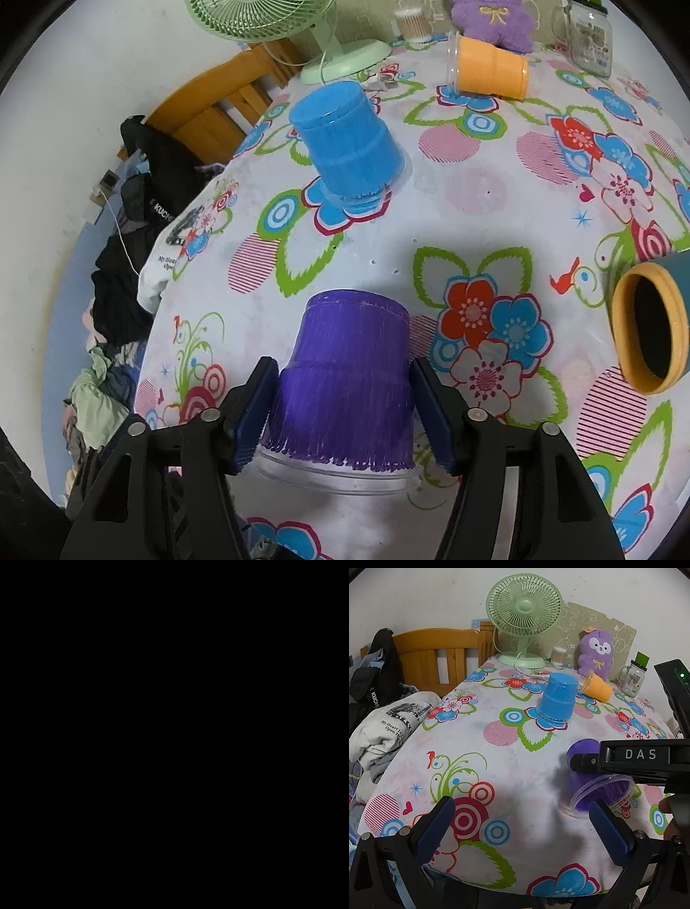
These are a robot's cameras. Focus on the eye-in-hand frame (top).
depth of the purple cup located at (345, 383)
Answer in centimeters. 9.1 centimeters
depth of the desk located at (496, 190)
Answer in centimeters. 15.5 centimeters
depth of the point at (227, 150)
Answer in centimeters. 72.6 centimeters
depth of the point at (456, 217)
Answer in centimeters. 16.1 centimeters
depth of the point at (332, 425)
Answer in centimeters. 8.1 centimeters
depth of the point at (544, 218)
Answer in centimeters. 13.4 centimeters
